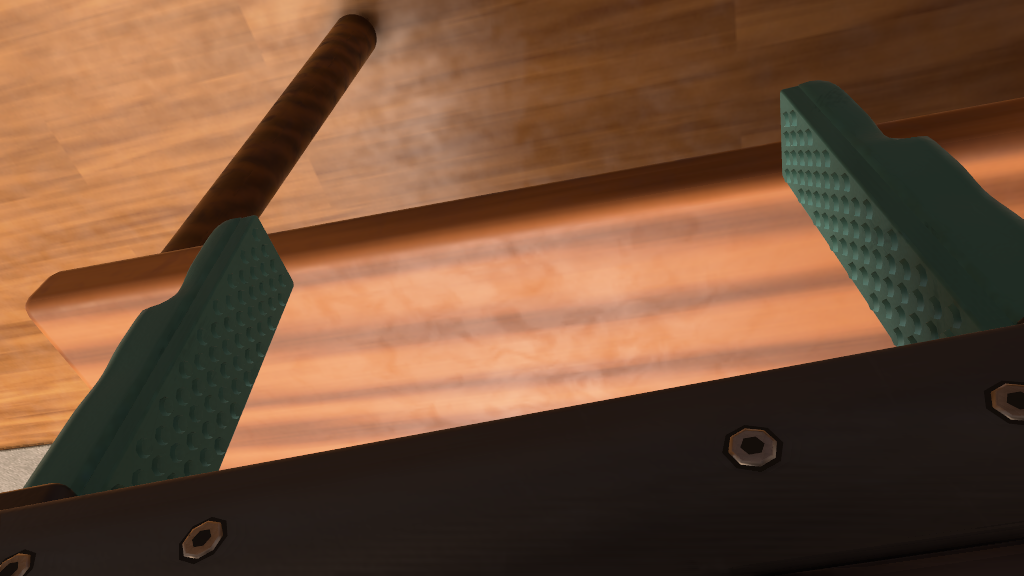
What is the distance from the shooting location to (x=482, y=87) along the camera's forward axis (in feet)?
3.863

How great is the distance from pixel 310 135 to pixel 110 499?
2.752ft

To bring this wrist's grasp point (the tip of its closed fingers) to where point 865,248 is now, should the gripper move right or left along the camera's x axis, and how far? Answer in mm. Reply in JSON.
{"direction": "right", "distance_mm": 54}

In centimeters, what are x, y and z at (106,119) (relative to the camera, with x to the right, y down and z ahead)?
(-72.4, -30.1, 125.8)

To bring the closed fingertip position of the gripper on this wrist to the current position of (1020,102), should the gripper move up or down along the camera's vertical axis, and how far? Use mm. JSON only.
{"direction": "up", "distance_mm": 90}

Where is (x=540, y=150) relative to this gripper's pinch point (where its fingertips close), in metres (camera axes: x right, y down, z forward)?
(0.050, -0.222, 1.090)

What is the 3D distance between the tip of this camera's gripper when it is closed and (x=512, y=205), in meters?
0.316

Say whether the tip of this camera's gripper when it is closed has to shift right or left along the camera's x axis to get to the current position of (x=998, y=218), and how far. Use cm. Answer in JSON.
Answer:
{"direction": "right", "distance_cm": 6.3}

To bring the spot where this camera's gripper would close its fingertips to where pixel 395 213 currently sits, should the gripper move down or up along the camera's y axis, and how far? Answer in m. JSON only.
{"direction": "up", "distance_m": 0.032}

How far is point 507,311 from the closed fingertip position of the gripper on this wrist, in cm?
34.6

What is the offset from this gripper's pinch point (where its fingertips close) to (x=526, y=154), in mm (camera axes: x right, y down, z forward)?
(25, -217, 1097)

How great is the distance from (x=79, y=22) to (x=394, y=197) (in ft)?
1.902

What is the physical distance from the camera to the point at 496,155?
4.111 ft

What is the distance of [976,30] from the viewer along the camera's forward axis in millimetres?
1073

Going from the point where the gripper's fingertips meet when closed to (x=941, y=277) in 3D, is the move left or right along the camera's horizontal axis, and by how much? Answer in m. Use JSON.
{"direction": "right", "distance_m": 0.052}

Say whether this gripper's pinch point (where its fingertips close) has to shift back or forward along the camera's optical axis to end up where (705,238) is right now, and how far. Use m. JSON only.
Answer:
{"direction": "forward", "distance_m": 0.297}

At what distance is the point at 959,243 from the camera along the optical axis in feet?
0.293

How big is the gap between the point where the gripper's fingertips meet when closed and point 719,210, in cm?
31.3

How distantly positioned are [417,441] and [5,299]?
1.838 meters

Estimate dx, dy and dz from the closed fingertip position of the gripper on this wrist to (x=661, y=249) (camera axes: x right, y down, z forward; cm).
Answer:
(9.6, -0.5, 30.4)
